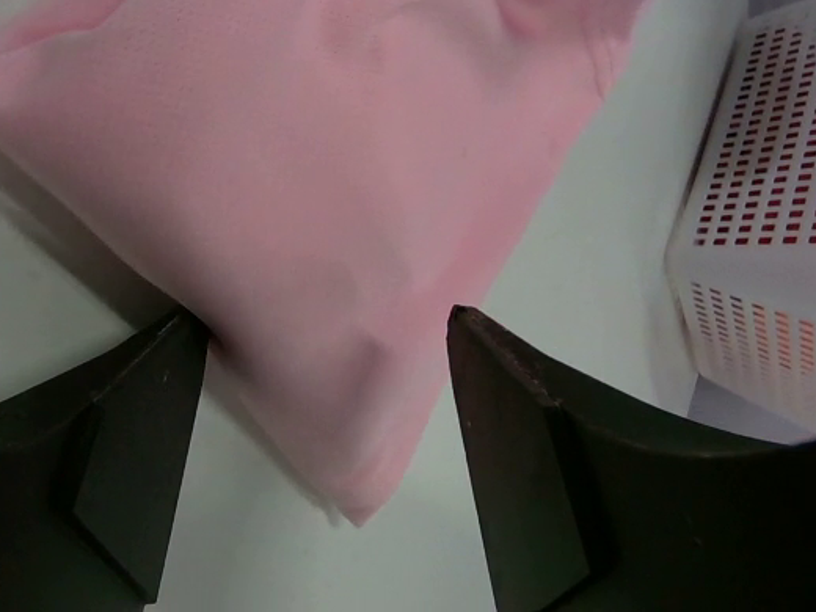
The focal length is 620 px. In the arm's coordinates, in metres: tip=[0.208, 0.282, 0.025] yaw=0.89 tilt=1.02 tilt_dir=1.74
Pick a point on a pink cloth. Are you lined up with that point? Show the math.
Pink cloth: at (313, 98)
Where the gripper would land if it went straight down: (317, 317)
Gap right in the picture: about -0.002 m
Gap up in the picture: about 0.053 m
Picture right, in the arm's axes = (cos(yaw), sin(yaw)) = (cos(0.89), sin(0.89)) = (0.629, 0.777)
Picture up, in the arm's axes = (-sin(yaw), cos(yaw)) = (-0.777, 0.629)
Move = gap right * picture right + gap up * picture up = -0.002 * (0.629, 0.777) + 0.053 * (-0.777, 0.629) = (-0.042, 0.032) m
New position = tip + move = (0.208, 0.282) + (-0.042, 0.032) = (0.166, 0.314) m
Distance to move = sqrt((-0.042)^2 + 0.032^2) = 0.053 m
Lined up (within 0.02 m)? 0.053 >= 0.02, so no
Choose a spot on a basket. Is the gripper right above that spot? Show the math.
Basket: at (747, 259)
Where the gripper would land if it went straight down: (317, 317)
Gap right in the picture: about 0.375 m
Gap up in the picture: about -0.040 m (measured parallel to the ground, though from here the point appears above the landing spot)
Picture right, in the arm's axes = (cos(yaw), sin(yaw)) = (cos(0.89), sin(0.89)) = (0.629, 0.777)
Picture up, in the arm's axes = (-sin(yaw), cos(yaw)) = (-0.777, 0.629)
Move = gap right * picture right + gap up * picture up = 0.375 * (0.629, 0.777) + (-0.040) * (-0.777, 0.629) = (0.267, 0.266) m
New position = tip + move = (0.208, 0.282) + (0.267, 0.266) = (0.475, 0.548) m
Distance to move = sqrt(0.267^2 + 0.266^2) = 0.377 m
Lined up (within 0.02 m)? 0.377 >= 0.02, so no
